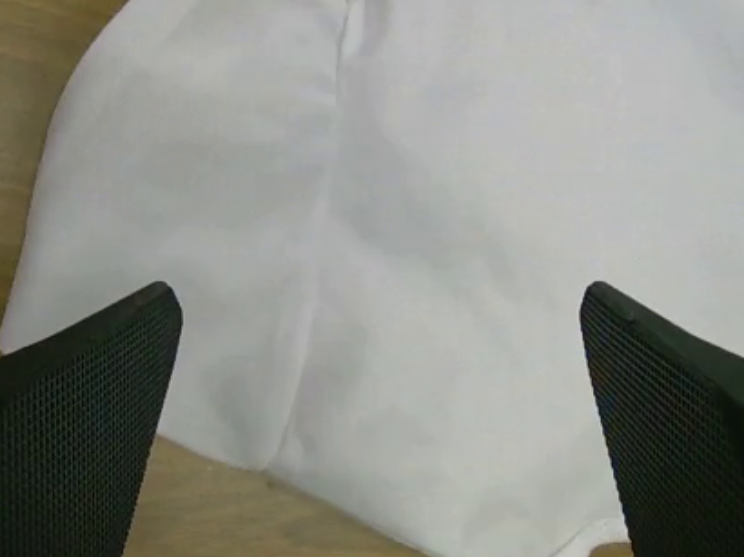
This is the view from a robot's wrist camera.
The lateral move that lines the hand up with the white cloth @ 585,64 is 4 inches to the right.
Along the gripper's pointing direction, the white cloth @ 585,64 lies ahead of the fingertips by 8 inches.
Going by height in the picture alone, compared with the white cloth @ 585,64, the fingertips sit lower.
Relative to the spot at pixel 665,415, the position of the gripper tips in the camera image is higher.
